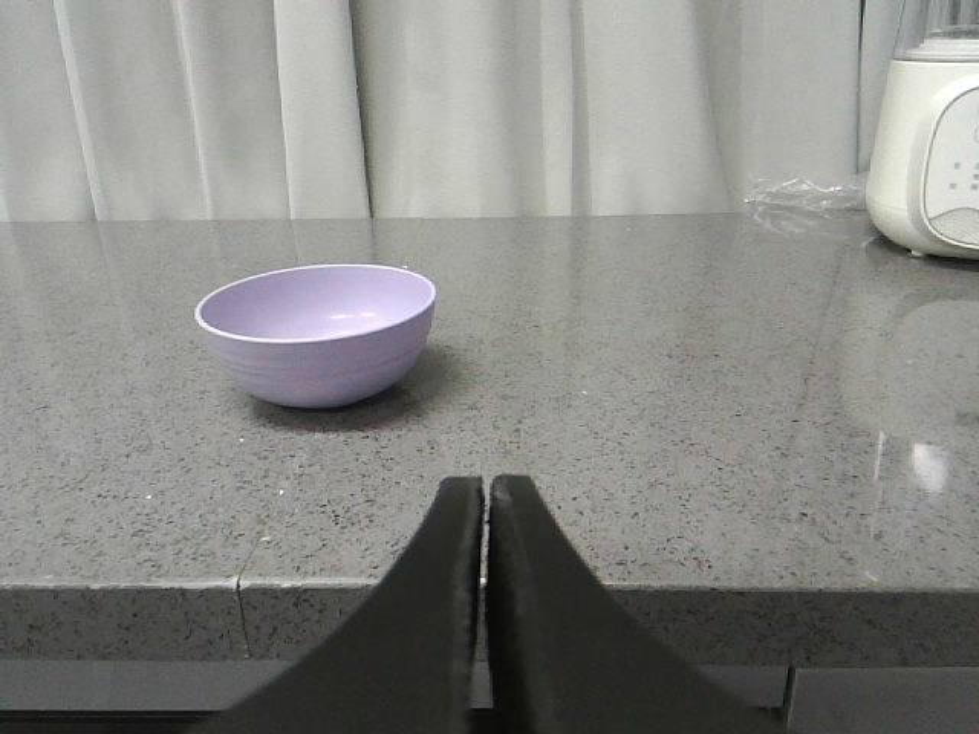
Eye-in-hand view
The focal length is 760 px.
Operator check: the bowl at (277, 328) left or right of TCP?
=> Left.
how much further does the gripper need to advance to be level with the bowl at (277, 328)
In m, please.
=> ~0.348 m.
